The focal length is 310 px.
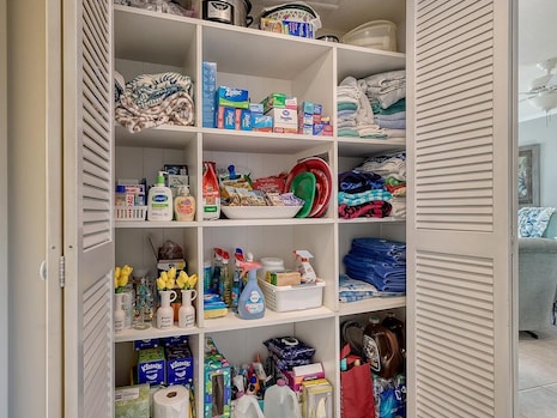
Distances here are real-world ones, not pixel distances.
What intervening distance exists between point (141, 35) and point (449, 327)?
5.58 ft

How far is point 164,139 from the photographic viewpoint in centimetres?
127

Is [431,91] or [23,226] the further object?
[431,91]

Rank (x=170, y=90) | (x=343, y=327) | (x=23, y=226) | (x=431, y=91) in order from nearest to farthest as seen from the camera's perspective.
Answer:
(x=23, y=226)
(x=170, y=90)
(x=431, y=91)
(x=343, y=327)

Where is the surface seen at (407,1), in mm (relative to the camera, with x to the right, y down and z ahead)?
(580, -947, 1489)

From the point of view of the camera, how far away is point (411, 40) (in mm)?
1455

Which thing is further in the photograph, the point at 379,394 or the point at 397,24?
the point at 397,24

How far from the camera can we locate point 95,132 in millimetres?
787

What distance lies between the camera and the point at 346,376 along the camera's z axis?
57.7 inches

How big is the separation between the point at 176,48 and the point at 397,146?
1.13 m

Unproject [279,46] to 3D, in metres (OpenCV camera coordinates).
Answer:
(0.00, -0.71, 1.36)

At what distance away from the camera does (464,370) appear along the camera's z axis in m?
1.27

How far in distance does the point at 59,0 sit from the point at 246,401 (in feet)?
4.84

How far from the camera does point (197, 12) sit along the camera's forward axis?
1.26 m

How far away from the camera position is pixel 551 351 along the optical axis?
1.32m

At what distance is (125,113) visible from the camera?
1.08m

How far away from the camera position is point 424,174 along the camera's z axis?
141cm

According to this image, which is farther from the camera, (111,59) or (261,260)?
(261,260)

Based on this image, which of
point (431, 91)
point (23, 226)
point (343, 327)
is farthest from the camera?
point (343, 327)

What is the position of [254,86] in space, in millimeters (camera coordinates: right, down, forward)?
(-137, -652, 1655)

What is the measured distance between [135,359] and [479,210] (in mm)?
1547

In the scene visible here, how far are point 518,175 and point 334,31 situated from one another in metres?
1.24

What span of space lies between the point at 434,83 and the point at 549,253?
79cm
